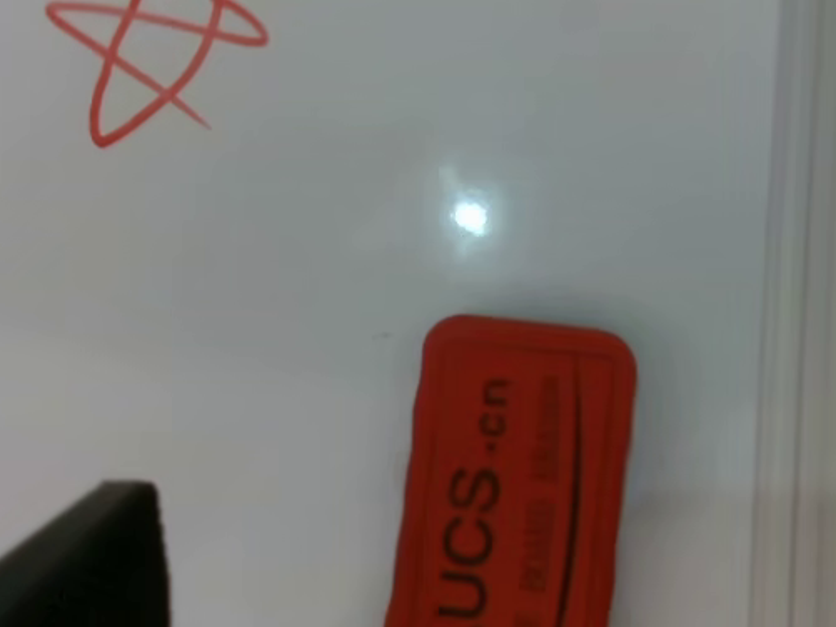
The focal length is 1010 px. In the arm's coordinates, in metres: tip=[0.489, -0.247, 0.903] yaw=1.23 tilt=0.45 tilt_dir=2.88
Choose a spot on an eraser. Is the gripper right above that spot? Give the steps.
Eraser: pixel (519, 506)
Spot straight below the gripper: (508, 411)
Offset right in the image ≈ 0.003 m
Offset up in the image ≈ -0.024 m
Image right, in the arm's axes = (cos(yaw), sin(yaw)) = (cos(1.23), sin(1.23)) = (0.334, 0.942)
Image up, in the arm's axes = (-sin(yaw), cos(yaw)) = (-0.942, 0.334)
Move = offset right * image right + offset up * image up = 0.003 * (0.334, 0.942) + (-0.024) * (-0.942, 0.334) = (0.024, -0.005) m
New position = tip + move = (0.489, -0.247) + (0.024, -0.005) = (0.513, -0.252) m
Distance to move = sqrt(0.024^2 + (-0.005)^2) = 0.025 m
Lined up (within 0.02 m)? 0.025 >= 0.02, so no
